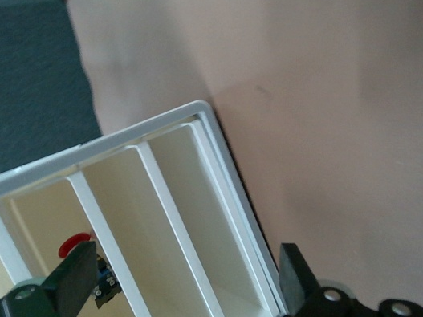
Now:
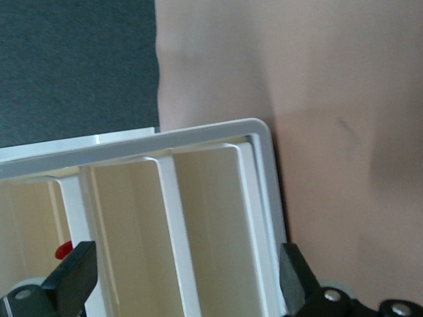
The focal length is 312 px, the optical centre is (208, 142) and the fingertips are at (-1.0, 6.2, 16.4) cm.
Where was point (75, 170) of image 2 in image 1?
[75, 168]
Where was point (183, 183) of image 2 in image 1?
[159, 161]
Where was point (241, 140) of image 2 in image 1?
[192, 119]
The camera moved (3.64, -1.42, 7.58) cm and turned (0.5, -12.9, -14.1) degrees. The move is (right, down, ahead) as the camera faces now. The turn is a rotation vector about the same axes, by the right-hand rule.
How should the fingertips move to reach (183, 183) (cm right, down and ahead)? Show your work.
In image 1: (159, 161)
Lens distortion: small
Corrected for the turn = (159, 161) rotated by (-0.5, 12.9, 14.1) degrees = (226, 160)
Parallax in x = 226 - 183 = 43 px
Pixels from centre = 226 - 208 = 18 px
Depth = (focal length * move right - pixels from centre * move ahead) / parallax = (312 * 3.64 - 18 * 7.58) / 43 = (1135.68 - 136.44) / 43 = 999.24 / 43 = 23.2 cm
Right of the camera = (x - centre x) * depth / focal length = (183 - 208) * 23.2 / 312 = -1.9 cm
Down from the camera = (y - centre y) * depth / focal length = (183 - 142) * 23.2 / 312 = 3.0 cm
Offset = (right, down, depth) - fingertips = (-1.9, 3.0, 23.2) - (-1.0, 6.2, 16.4) = (-0.9, -3.2, 6.8) cm
Between the fingers? no
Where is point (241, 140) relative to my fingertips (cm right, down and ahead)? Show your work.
In image 1: (192, 119)
Lens distortion: small
Corrected for the turn = (192, 119) rotated by (-0.5, 12.9, 14.1) degrees = (268, 127)
Parallax in x = 268 - 241 = 27 px
Pixels from centre = 268 - 208 = 60 px
Depth = (focal length * move right - pixels from centre * move ahead) / parallax = (312 * 3.64 - 60 * 7.58) / 27 = (1135.68 - 454.8) / 27 = 680.88 / 27 = 25.2 cm
Right of the camera = (x - centre x) * depth / focal length = (241 - 208) * 25.2 / 312 = 2.7 cm
Down from the camera = (y - centre y) * depth / focal length = (140 - 142) * 25.2 / 312 = -0.2 cm
Offset = (right, down, depth) - fingertips = (2.7, -0.2, 25.2) - (-1.0, 6.2, 16.4) = (3.7, -6.4, 8.8) cm
Between the fingers? no
